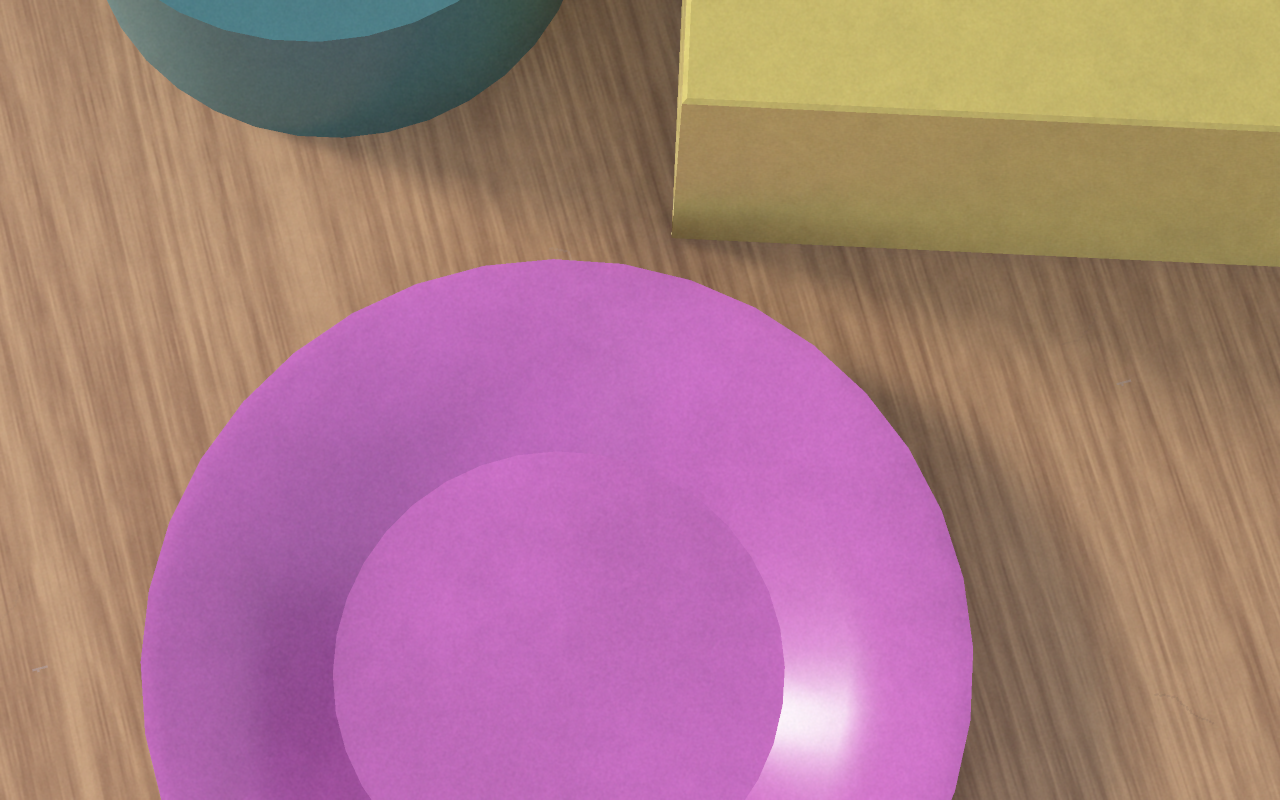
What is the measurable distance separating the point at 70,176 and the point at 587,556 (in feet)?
0.41

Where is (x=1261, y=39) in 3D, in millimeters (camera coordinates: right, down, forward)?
(104, -60, 484)

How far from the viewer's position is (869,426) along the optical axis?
0.52 meters

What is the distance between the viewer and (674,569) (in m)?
0.53

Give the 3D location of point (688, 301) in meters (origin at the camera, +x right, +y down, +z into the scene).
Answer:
(0.009, -0.018, 0.526)

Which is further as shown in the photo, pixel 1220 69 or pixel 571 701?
pixel 571 701

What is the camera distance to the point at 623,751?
0.52 m

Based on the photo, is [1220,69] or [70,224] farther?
[70,224]

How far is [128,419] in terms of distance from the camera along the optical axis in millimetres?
538

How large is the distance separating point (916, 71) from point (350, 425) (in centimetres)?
12.3

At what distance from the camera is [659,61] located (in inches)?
21.98

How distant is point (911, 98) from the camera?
48.0cm

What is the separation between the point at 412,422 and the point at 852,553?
0.08 m

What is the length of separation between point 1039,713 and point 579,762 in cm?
8.4

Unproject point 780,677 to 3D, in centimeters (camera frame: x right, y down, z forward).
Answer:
(2.5, 5.0, 52.3)

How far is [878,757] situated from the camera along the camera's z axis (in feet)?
1.67

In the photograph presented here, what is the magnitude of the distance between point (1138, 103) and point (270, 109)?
0.537 ft

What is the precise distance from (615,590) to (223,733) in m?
0.07

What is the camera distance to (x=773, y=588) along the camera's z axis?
0.53 meters

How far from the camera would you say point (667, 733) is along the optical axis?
20.47 inches
